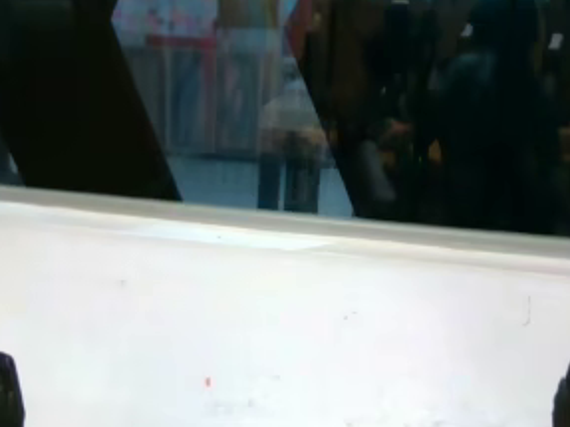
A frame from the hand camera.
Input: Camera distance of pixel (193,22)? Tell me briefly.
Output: 28 inches from the camera.
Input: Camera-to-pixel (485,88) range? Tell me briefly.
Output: Depth: 26 inches.
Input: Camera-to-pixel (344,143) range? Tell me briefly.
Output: Roughly 28 inches from the viewpoint.
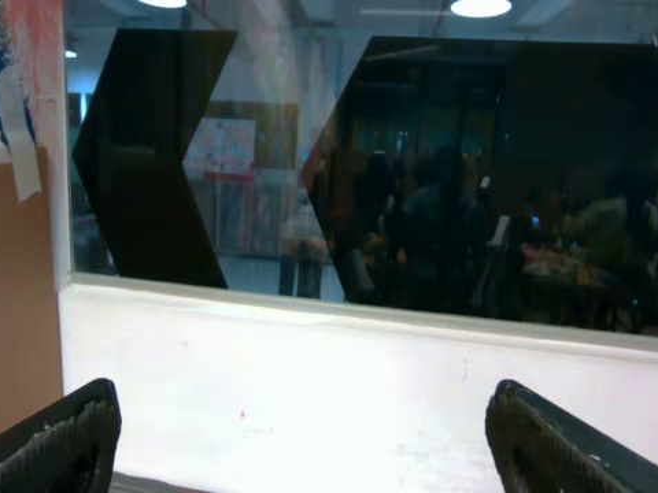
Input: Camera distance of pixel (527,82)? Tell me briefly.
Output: 25 inches from the camera.
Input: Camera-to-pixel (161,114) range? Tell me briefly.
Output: Depth: 28 inches.
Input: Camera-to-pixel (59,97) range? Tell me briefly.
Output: Roughly 28 inches from the viewpoint.
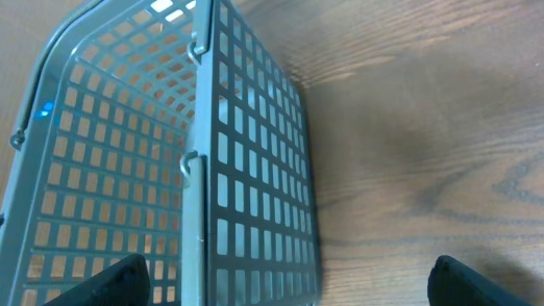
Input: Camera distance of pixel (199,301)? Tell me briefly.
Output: 7 inches from the camera.
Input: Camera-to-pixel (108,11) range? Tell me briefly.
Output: Depth: 16 inches.
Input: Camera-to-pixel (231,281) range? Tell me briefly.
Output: Roughly 9 inches from the viewpoint.
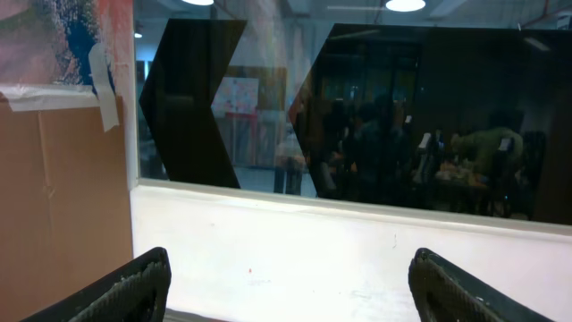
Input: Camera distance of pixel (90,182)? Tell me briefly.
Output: 26 inches from the camera.
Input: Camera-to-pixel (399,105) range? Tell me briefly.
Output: Depth: 26 inches.
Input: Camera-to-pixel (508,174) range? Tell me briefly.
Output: Roughly 25 inches from the viewpoint.
